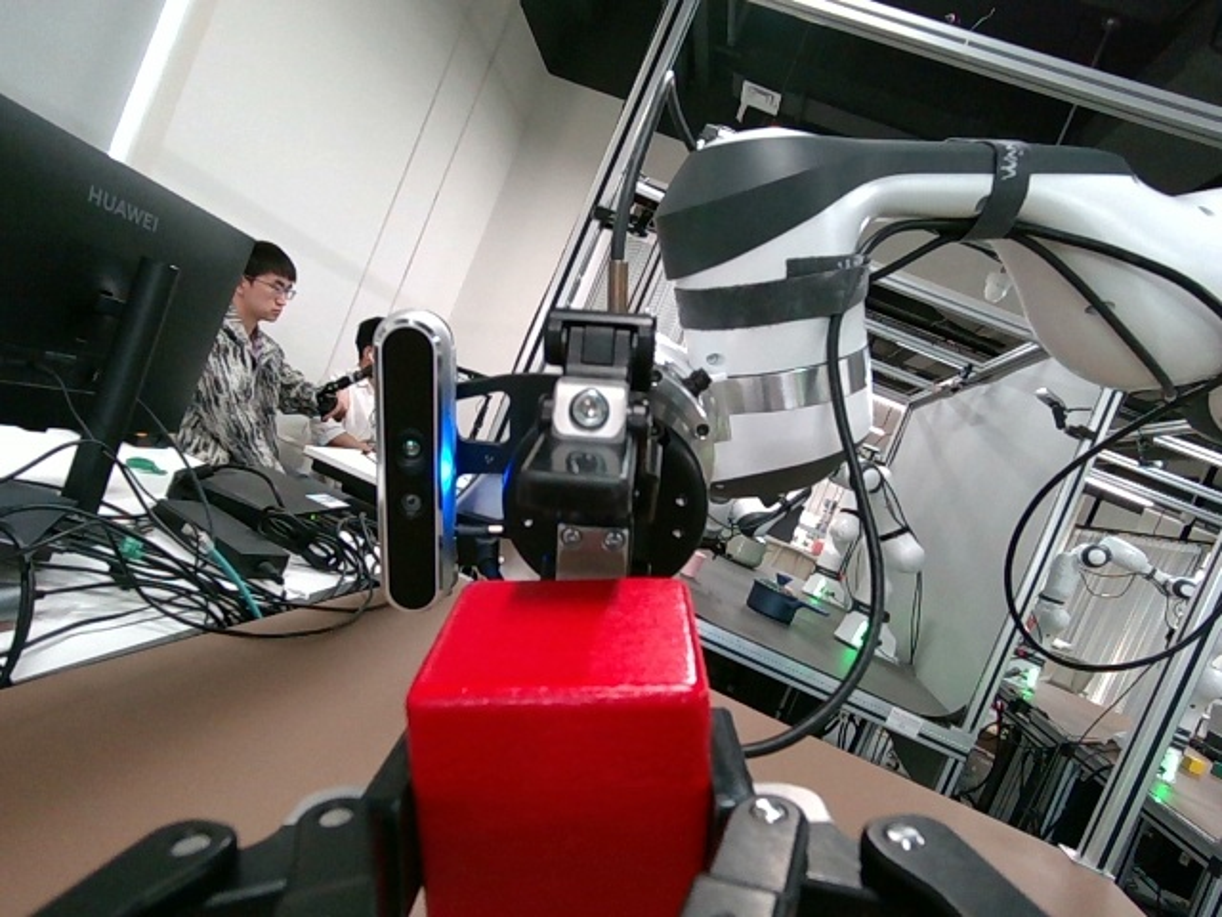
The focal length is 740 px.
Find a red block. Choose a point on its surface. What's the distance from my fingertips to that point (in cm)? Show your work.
Where the fingertips would meet: pixel (570, 746), depth ≈ 16.4 cm
Red block: pixel (558, 698), depth ≈ 11.1 cm
Ahead = object depth - fingertip depth = 11.1 - 16.4 = -5.3 cm
Right of the fingertips ≈ 0.2 cm
Down from the fingertips ≈ -2.7 cm
Distance = √(ahead² + right² + down²) = √((-5.3)² + 0.2² + (-2.7)²) = 6.0 cm
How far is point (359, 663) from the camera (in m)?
0.836
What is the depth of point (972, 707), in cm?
194.2
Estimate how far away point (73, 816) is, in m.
0.453
